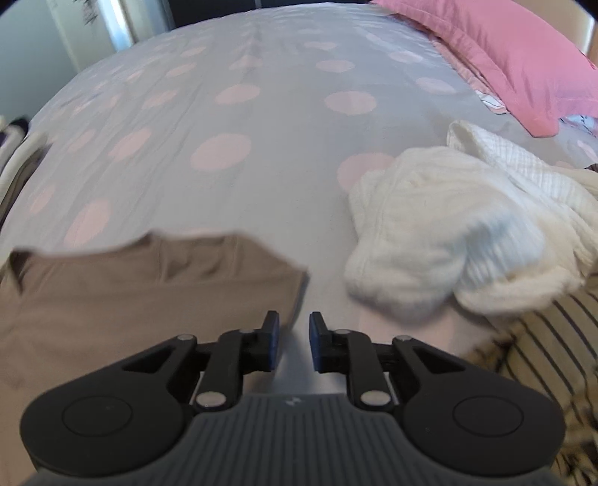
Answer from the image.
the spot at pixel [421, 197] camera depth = 0.167 m.
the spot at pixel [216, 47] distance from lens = 0.560 m.
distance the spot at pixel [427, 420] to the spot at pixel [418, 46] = 0.735 m.
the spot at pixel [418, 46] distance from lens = 0.487 m.
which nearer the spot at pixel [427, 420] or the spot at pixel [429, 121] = The spot at pixel [427, 420].
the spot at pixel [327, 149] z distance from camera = 0.286 m.
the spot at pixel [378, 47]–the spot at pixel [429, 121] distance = 0.320 m.
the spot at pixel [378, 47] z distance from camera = 0.472 m.
